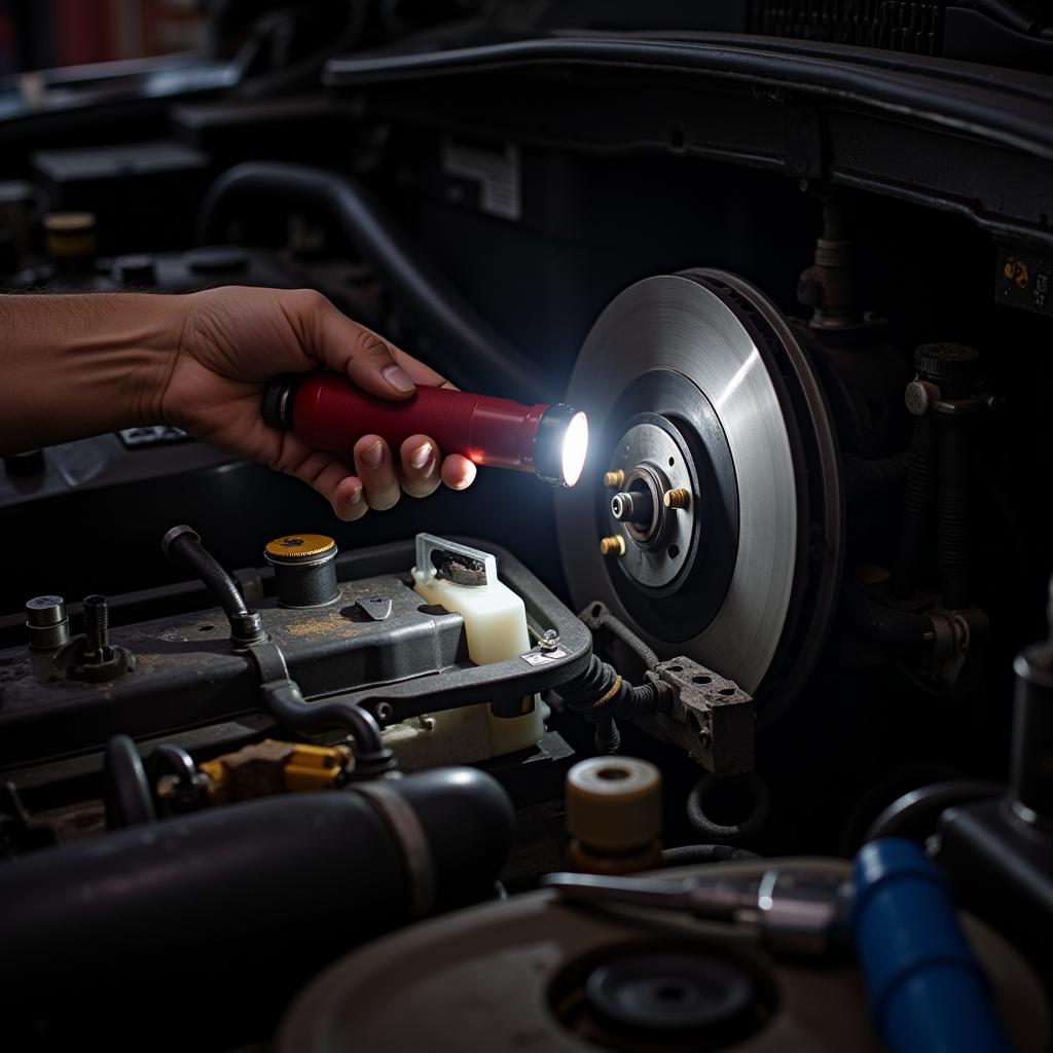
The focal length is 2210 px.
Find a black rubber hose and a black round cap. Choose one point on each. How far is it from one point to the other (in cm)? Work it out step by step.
Black rubber hose: pixel (388, 262), depth: about 172.3 cm
Black round cap: pixel (669, 992), depth: about 89.1 cm
Gap in the image plane: about 42.7 cm
Depth gap = 172.3 - 89.1 = 83.2 cm
Distance = sqrt(gap in the image plane^2 + depth gap^2) = sqrt(42.7^2 + 83.2^2) = 93.5 cm
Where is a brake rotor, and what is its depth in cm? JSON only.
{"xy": [711, 481], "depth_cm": 125.1}
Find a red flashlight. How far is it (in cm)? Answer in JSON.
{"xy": [439, 421], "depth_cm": 123.2}
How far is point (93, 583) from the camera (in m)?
1.37
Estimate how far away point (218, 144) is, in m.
2.07
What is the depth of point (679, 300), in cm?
127.9
